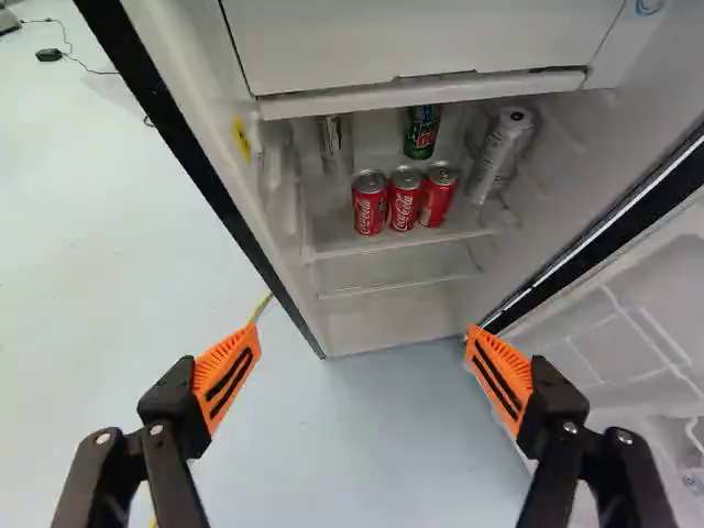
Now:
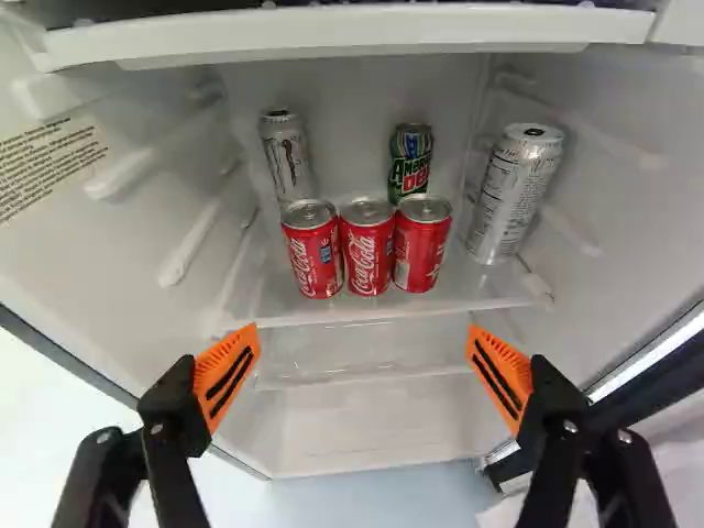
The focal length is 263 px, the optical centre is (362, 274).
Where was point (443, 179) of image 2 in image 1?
[447, 131]
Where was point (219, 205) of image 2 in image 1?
[291, 170]
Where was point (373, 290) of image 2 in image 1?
[405, 227]
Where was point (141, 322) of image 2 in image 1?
[290, 256]
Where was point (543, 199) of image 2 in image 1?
[520, 161]
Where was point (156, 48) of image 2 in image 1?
[324, 112]
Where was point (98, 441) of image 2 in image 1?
on the gripper
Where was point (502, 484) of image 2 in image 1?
hidden
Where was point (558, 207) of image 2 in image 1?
[528, 166]
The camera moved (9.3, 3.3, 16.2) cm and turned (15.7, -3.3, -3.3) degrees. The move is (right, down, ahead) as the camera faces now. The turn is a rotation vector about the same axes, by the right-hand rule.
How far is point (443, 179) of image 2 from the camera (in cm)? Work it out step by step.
Match in image 1: (447, 131)
Lens distortion: small
Corrected for the turn = (447, 131) rotated by (-15.7, 3.3, 3.3) degrees = (460, 217)
Parallax in y = 217 − 179 = 38 px
Pixels from centre = 217 − 274 = -57 px
Depth = (focal length × move down − pixels from centre × move ahead) ÷ parallax = (263 × 3.3 − (-57) × 16.2) ÷ 38 = (867.9 − (-923.4)) ÷ 38 = 1791.3 ÷ 38 = 47.1 cm
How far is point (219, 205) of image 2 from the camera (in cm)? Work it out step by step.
Match in image 1: (291, 170)
Lens distortion: small
Corrected for the turn = (291, 170) rotated by (-15.7, 3.3, 3.3) degrees = (315, 245)
Parallax in x = 315 − 219 = 96 px
Pixels from centre = 315 − 362 = -47 px
Depth = (focal length × move right − pixels from centre × move ahead) ÷ parallax = (263 × 9.3 − (-47) × 16.2) ÷ 96 = (2445.9 − (-761.4)) ÷ 96 = 3207.3 ÷ 96 = 33.4 cm
